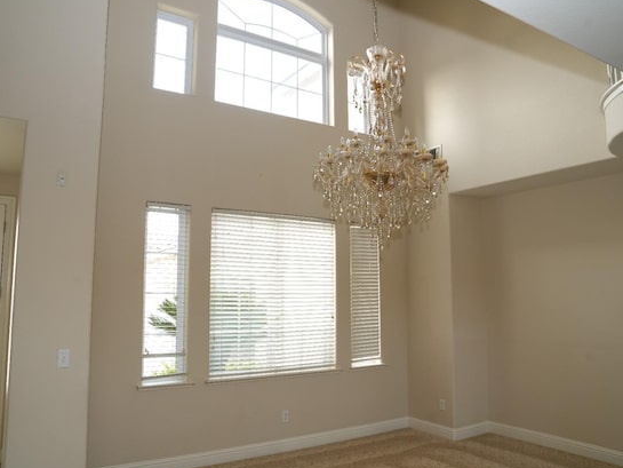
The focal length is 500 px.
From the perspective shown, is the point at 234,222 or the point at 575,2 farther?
the point at 234,222

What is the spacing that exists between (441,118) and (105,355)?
432 centimetres

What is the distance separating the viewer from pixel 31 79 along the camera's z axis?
348cm

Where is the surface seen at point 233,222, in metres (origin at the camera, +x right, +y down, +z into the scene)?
(-0.76, -0.11, 4.86)

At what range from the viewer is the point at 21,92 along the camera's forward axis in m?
3.45

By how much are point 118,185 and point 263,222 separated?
144cm

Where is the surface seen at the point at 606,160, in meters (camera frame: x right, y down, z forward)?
(2.48, -0.62, 4.23)

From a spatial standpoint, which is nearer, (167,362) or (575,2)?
(575,2)

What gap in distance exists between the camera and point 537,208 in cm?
537

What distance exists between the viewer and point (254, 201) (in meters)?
4.95

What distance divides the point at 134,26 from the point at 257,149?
1.58 metres

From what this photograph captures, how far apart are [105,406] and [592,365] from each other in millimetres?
4434

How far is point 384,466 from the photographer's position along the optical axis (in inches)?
178

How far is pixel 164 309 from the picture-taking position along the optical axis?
446cm

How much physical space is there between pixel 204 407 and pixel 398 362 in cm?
241

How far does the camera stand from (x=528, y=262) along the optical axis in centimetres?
542

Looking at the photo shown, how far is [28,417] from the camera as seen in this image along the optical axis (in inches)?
130

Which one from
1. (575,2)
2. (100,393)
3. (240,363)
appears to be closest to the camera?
(575,2)

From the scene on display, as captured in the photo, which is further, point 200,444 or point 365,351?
point 365,351

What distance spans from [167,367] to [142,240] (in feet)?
3.80

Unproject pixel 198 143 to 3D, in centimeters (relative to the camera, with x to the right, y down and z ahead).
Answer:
(-108, -86, 472)

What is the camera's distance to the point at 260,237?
5004mm

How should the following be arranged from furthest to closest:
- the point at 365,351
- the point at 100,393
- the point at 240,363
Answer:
the point at 365,351, the point at 240,363, the point at 100,393
